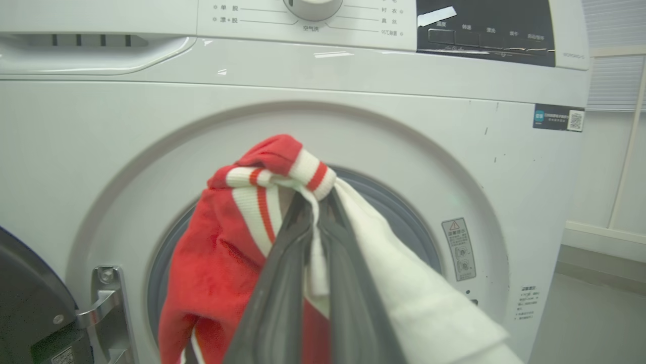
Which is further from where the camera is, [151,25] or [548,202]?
[548,202]

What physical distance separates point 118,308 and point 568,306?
4.878ft

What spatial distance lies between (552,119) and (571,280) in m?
1.436

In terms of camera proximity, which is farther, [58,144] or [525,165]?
[525,165]

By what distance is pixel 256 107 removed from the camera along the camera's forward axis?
22.6 cm

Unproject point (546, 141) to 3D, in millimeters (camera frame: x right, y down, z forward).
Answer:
(240, -37, 256)

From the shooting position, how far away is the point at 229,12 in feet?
0.692

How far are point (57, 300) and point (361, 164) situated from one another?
0.969 ft

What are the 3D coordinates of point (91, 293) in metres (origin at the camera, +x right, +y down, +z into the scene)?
(-0.240, 0.123, 0.250)

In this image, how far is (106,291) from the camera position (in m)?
0.253

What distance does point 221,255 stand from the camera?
10.1cm

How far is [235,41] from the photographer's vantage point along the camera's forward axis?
0.214 m

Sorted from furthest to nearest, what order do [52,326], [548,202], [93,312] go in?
[548,202] > [93,312] > [52,326]

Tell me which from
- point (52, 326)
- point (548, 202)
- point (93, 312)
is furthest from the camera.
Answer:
point (548, 202)

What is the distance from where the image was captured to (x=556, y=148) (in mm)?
258

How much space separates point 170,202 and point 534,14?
0.417m

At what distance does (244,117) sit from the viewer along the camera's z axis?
23.4 cm

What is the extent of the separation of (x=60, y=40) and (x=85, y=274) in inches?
8.82

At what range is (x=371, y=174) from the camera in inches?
10.26

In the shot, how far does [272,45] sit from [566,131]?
0.316 metres

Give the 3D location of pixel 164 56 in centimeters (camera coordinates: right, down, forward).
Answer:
(-13.4, -10.3, 21.0)

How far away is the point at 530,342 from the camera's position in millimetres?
306
